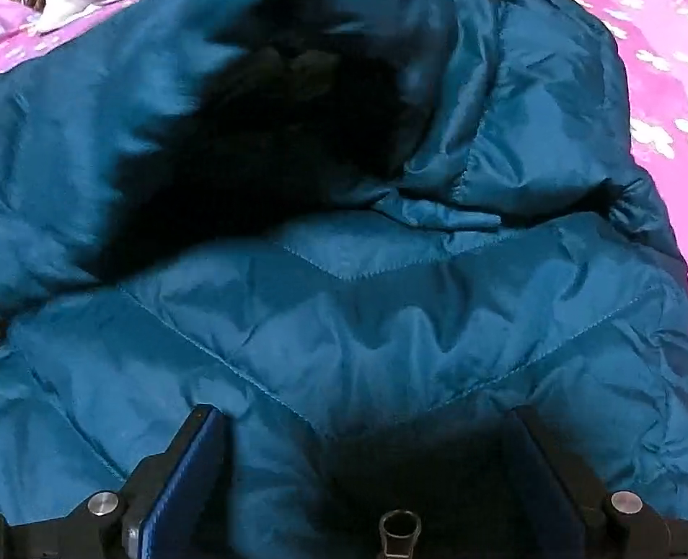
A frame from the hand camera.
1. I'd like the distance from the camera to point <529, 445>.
88 mm
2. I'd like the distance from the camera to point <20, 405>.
123 mm
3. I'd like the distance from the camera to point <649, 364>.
110 mm
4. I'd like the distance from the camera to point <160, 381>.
121 mm
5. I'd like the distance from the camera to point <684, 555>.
51 mm
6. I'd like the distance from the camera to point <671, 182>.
200 mm
